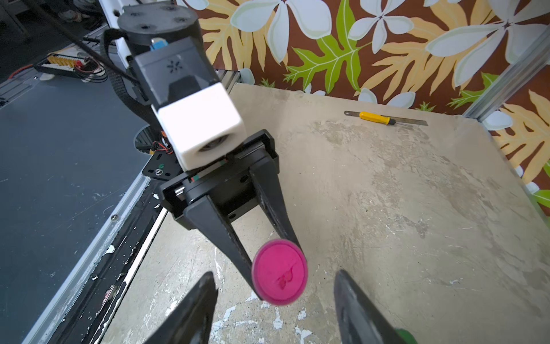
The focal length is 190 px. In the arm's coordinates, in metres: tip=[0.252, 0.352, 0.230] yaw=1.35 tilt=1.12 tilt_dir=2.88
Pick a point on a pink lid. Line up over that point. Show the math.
Pink lid: at (279, 264)
Where the gripper would land: (272, 287)
Gap right in the picture ≈ 0.004 m
Gap up in the picture ≈ 0.010 m
Picture right, in the arm's axes = (cos(yaw), sin(yaw)) = (cos(1.35), sin(1.35)) = (0.219, 0.976)
Picture up, in the arm's axes = (-sin(yaw), cos(yaw)) = (-0.976, 0.219)
Move = gap right · picture right + gap up · picture up = 0.004 · (0.219, 0.976) + 0.010 · (-0.976, 0.219) = (-0.009, 0.006) m
Goal = tip + move = (0.252, 0.352) + (-0.009, 0.006) = (0.243, 0.358) m
Length of the move = √((-0.009)² + 0.006²) = 0.011 m
Lined up before the move (within 0.02 m)? 0.011 < 0.02, so yes
